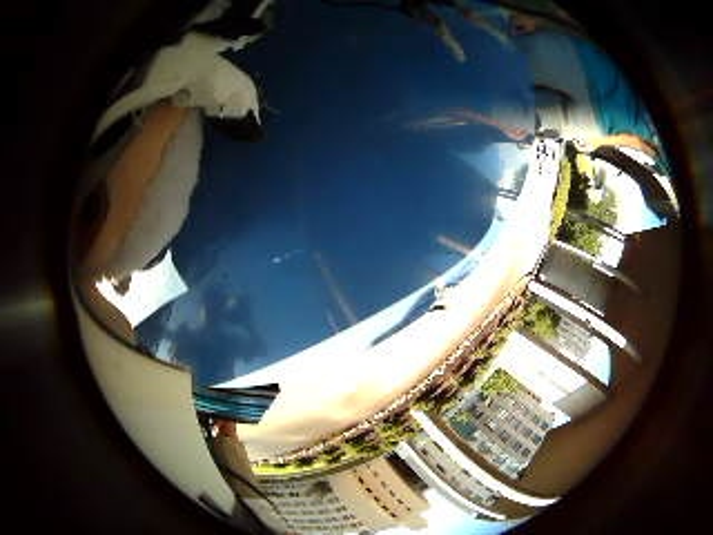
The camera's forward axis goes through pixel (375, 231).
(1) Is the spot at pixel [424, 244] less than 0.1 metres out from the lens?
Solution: no
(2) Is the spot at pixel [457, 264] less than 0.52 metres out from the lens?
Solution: yes
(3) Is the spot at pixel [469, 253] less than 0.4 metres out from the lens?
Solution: yes
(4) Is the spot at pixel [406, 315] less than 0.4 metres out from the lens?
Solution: yes
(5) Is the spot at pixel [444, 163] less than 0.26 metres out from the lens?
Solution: yes
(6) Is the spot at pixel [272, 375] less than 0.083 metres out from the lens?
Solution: no
